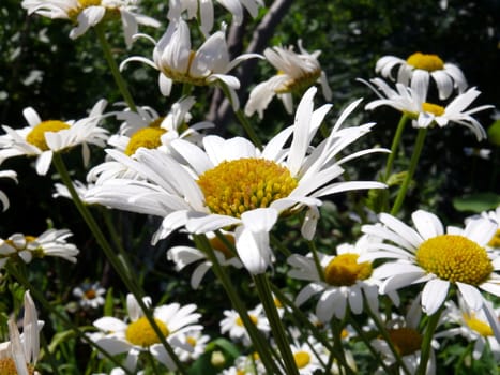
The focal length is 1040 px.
Prompt: How far into the scene is the daisy flower at (239, 182), counting from the camera? [centimetres] Number only.
Response: 24.5

Prompt: Bigger object, the daisy flower at (239, 182) or the yellow disc floret at (244, 185)? answer pls
Response: daisy flower

Prompt: How far into the scene is the yellow disc floret at (244, 185), counting from the camera? [centimetres] Number only.
Response: 24.2

